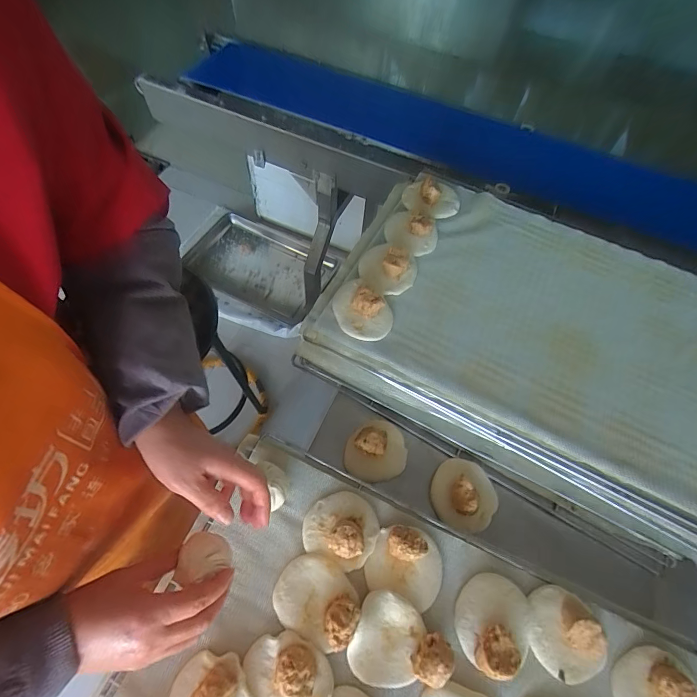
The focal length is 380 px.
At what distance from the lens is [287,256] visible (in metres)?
1.736

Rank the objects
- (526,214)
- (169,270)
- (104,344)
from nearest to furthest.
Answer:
(104,344) < (169,270) < (526,214)

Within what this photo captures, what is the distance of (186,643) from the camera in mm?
347

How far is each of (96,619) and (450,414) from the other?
41.6 cm

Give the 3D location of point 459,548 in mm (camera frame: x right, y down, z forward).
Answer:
(136, 244, 469)

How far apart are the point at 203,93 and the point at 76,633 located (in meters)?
1.062

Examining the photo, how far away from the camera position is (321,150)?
863 mm

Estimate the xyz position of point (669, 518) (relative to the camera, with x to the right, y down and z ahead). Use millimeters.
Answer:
(382, 203, 458)

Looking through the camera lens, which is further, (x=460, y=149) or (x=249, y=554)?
(x=460, y=149)

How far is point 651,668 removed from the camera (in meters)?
0.419

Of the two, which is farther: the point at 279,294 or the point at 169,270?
the point at 279,294

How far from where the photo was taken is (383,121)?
3.272ft

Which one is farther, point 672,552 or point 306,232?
point 306,232

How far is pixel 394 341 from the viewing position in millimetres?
543

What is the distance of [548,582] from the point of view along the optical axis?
1.521ft

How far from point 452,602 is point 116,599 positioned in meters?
0.345

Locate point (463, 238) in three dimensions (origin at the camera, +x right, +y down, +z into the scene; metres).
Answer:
(0.191, -0.182, 0.637)

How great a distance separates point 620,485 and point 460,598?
237mm

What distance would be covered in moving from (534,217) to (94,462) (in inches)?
27.64

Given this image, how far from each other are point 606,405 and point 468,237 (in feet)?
1.061

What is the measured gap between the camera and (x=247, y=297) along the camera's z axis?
1.630 meters

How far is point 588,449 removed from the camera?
18.99 inches

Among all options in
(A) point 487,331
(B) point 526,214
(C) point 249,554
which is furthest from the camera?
(B) point 526,214
